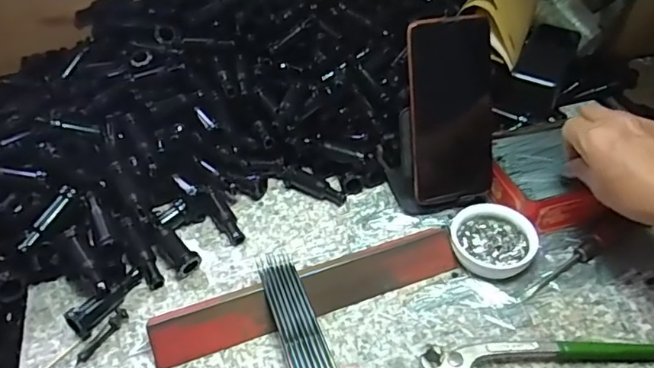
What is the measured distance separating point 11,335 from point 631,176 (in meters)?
0.50

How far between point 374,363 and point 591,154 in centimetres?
23.6

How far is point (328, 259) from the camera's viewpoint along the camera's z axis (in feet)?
1.67

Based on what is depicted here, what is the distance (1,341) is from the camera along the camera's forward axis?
1.495ft

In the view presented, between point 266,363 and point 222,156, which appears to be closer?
point 266,363

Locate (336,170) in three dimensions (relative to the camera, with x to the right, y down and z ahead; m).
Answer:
(0.009, -0.014, 0.587)

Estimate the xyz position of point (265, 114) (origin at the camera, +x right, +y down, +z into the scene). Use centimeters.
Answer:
(-6.5, -7.3, 58.9)

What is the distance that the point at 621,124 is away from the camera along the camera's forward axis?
437 mm

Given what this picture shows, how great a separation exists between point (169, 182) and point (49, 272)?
0.13 meters

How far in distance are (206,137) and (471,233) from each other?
0.920ft

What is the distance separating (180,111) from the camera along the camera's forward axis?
1.874 ft

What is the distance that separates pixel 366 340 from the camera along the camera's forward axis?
1.479 ft

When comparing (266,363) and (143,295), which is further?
(143,295)

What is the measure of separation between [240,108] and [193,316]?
0.23m

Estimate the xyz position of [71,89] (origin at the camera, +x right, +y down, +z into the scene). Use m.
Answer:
(-0.281, -0.104, 0.615)

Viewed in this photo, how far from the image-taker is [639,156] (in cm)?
41.6

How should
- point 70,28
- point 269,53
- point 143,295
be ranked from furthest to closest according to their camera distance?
point 70,28, point 269,53, point 143,295

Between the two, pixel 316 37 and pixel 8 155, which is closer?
pixel 8 155

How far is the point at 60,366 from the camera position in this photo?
443mm

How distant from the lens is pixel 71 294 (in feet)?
1.62

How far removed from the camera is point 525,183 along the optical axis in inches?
20.81

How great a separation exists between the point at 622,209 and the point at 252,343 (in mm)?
307

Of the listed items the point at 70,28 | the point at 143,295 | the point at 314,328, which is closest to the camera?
the point at 314,328
